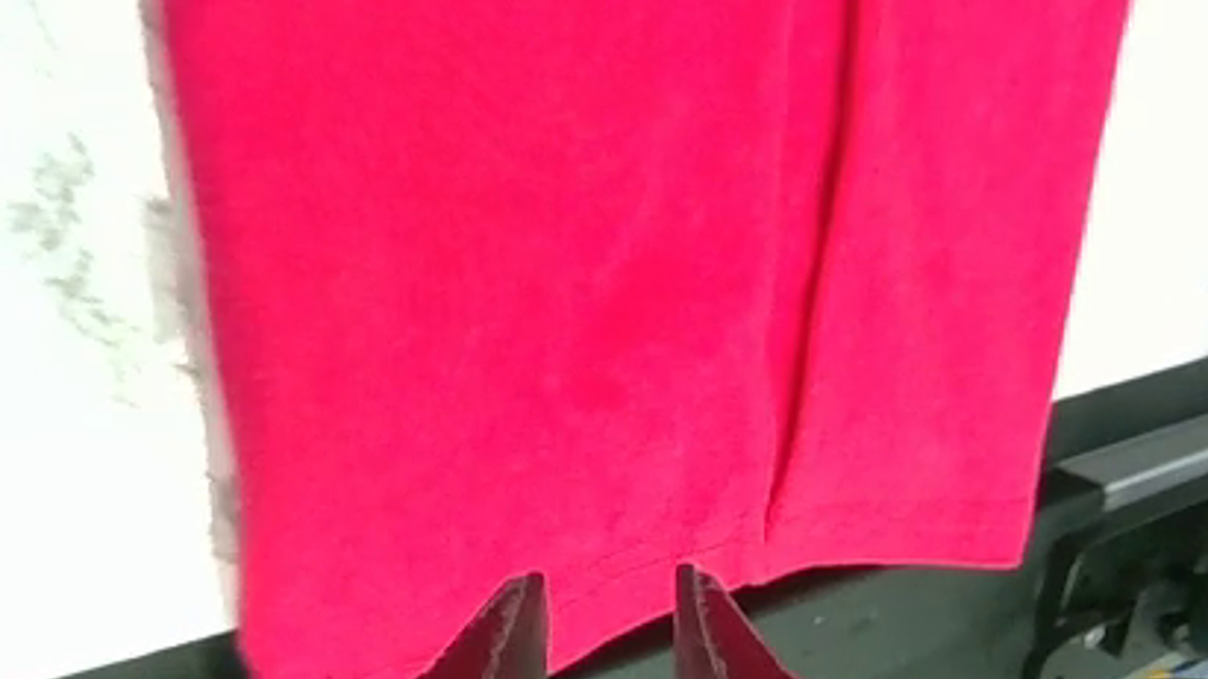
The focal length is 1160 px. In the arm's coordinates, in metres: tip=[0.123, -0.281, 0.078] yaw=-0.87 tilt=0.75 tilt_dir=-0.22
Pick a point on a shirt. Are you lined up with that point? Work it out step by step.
Shirt: at (630, 136)
Spot straight below the gripper: (373, 435)
Offset right in the image ≈ 0.054 m
Offset up in the image ≈ 0.044 m
Image right, in the arm's axes = (cos(yaw), sin(yaw)) = (cos(-0.87), sin(-0.87)) = (0.645, -0.764)
Image up, in the arm's axes = (-sin(yaw), cos(yaw)) = (0.764, 0.645)
Move = offset right × image right + offset up × image up = 0.054 × (0.645, -0.764) + 0.044 × (0.764, 0.645) = (0.068, -0.013) m
Goal = tip + move = (0.123, -0.281) + (0.068, -0.013) = (0.191, -0.294) m
Distance to move = √(0.068² + (-0.013)²) = 0.069 m
Lined up (within 0.02 m)? 0.069 ≥ 0.02, so no
